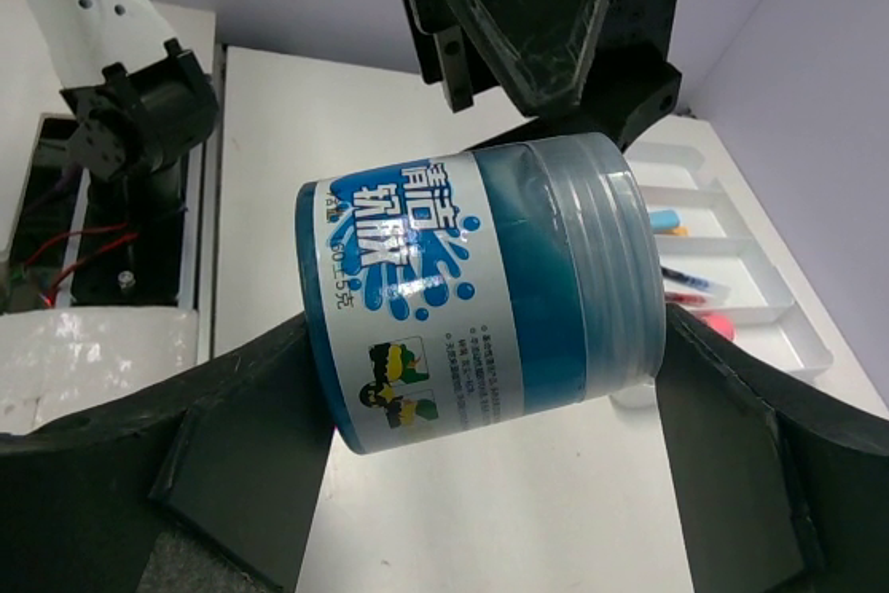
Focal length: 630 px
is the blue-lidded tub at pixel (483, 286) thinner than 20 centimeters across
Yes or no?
Yes
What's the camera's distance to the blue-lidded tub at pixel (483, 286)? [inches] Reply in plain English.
The distance from the camera to the blue-lidded tub at pixel (483, 286) is 5 inches.
